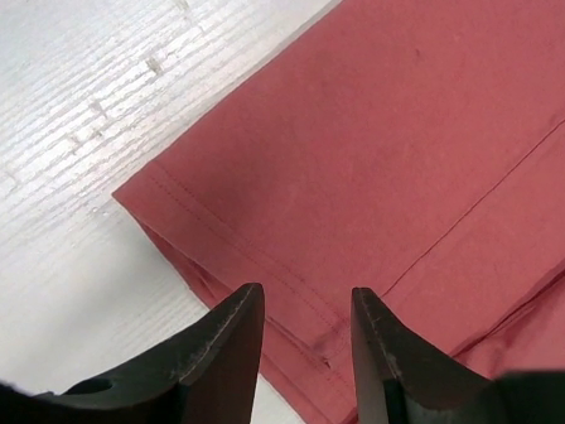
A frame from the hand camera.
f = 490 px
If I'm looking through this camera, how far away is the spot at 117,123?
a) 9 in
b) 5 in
a
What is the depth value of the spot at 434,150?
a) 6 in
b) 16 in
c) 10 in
c
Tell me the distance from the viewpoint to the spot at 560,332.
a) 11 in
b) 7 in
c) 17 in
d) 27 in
a
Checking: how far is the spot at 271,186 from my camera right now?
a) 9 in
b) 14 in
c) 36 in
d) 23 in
a
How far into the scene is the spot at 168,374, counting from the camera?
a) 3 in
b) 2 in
a
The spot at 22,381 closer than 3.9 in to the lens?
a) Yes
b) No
b
